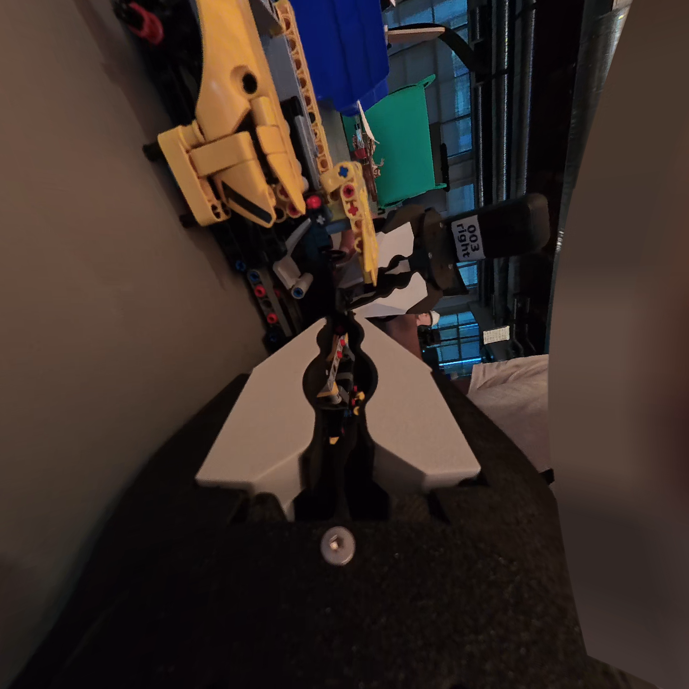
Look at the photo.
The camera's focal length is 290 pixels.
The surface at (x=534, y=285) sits 489.6 cm from the camera.
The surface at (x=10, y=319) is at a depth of 6.3 cm.
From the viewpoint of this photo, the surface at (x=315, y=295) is 18.3 cm away.
